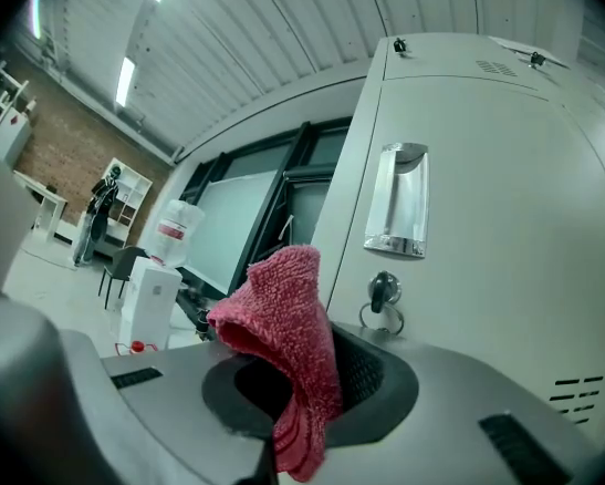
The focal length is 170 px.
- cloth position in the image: (288, 317)
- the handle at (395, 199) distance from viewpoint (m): 0.12
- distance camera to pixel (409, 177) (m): 0.12
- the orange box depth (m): orange box not found
